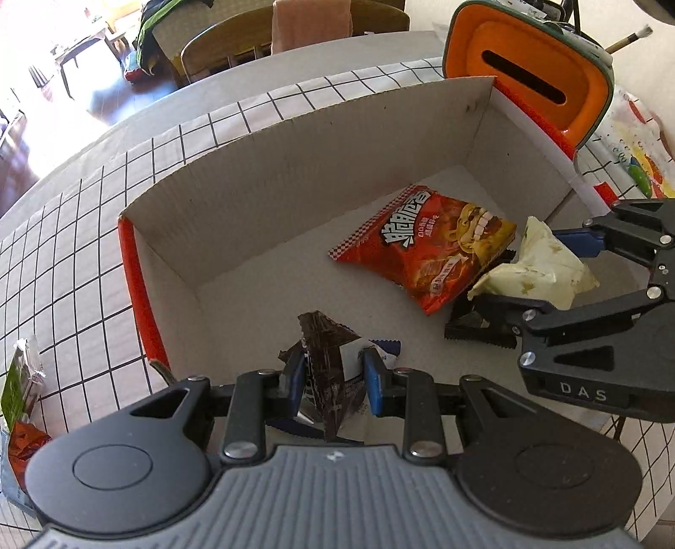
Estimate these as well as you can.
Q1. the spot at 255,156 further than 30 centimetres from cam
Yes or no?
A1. no

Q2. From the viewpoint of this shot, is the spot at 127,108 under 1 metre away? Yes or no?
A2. no

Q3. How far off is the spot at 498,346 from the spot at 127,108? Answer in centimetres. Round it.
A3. 246 centimetres

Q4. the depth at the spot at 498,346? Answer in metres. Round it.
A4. 0.21 metres

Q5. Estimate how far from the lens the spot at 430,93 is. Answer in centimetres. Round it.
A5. 18 centimetres

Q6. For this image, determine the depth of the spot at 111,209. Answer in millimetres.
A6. 277 millimetres

